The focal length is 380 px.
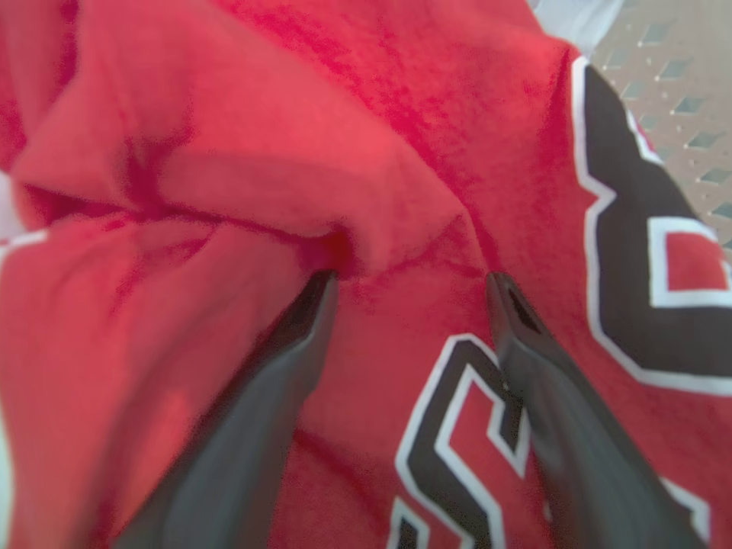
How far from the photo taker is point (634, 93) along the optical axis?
0.120 m

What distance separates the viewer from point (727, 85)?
96mm

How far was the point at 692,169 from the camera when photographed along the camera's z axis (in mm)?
118

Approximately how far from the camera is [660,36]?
0.102m

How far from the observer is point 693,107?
0.108 m

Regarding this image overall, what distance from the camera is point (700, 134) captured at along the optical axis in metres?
0.110

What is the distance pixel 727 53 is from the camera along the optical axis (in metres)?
0.092

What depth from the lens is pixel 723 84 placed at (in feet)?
0.318
